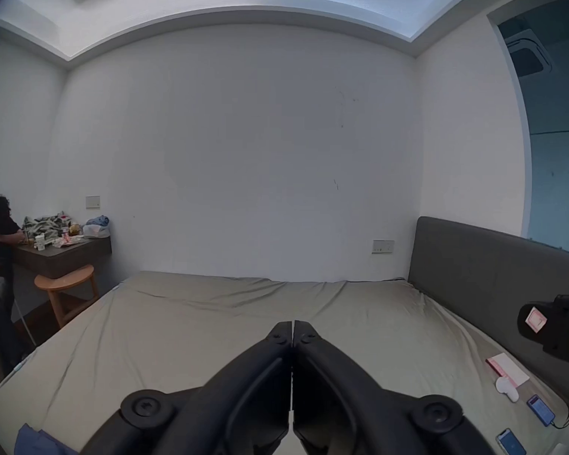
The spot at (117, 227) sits 4.0 feet from the camera.
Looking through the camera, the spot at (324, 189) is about 4.2 feet away.
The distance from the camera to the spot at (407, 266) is 4.5 feet.
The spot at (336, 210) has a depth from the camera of 4.3 feet.
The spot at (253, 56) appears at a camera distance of 3.7 feet.
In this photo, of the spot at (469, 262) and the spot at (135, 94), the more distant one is the spot at (135, 94).
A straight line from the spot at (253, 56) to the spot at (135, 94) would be 2.9 feet long.
